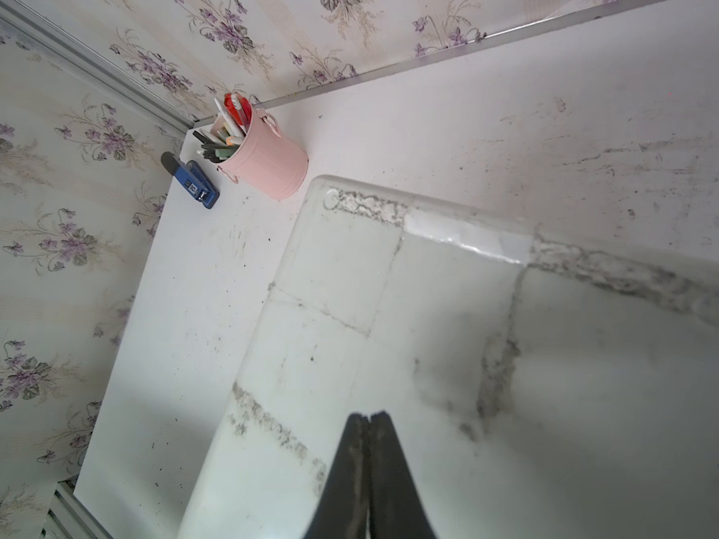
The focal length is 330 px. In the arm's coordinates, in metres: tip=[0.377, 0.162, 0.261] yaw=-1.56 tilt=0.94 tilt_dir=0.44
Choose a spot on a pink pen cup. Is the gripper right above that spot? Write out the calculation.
Pink pen cup: pixel (265, 158)
Spot straight below the gripper: (399, 422)
Offset right in the image: about -0.261 m
Offset up in the image: about 0.278 m
Image right, in the arm's axes = (cos(yaw), sin(yaw)) = (cos(-1.56), sin(-1.56)) = (0.011, -1.000)
Image up, in the arm's axes = (-sin(yaw), cos(yaw)) = (1.000, 0.011)
Move = offset right * image right + offset up * image up = -0.261 * (0.011, -1.000) + 0.278 * (1.000, 0.011) = (0.275, 0.264) m
Goal = tip + move = (0.377, 0.162) + (0.275, 0.264) = (0.652, 0.426) m
Length of the move = sqrt(0.275^2 + 0.264^2) = 0.381 m
Lined up (within 0.02 m)? 0.381 >= 0.02, so no
